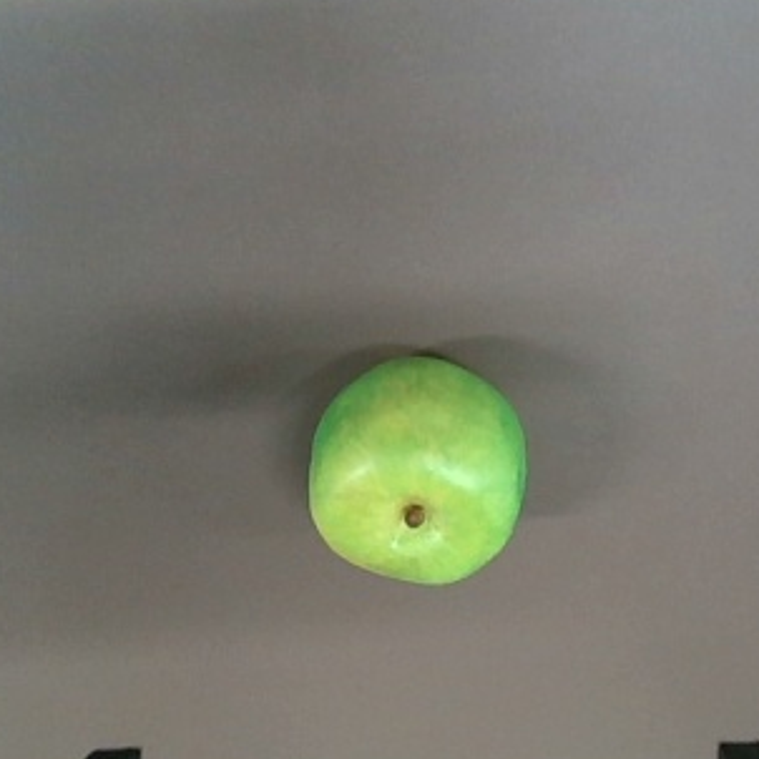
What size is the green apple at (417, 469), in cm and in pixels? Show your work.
Actual size ≈ 8.0 cm
Opposite edges: (391, 576), (445, 359)
Size in the image = √((445 − 391)² + (576 − 359)²) = 224 px
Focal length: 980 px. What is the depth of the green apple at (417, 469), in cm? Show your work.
Distance from the camera = focal length × actual size ÷ size in the image = 980 × 8.0 ÷ 224 = 35.0 cm
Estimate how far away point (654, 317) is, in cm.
37.3
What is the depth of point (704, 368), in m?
0.384
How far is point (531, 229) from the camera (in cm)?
35.6
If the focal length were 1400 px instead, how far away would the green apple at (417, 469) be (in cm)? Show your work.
Distance from the camera = focal length × actual size ÷ size in the image = 1400 × 8.0 ÷ 224 = 50.0 cm
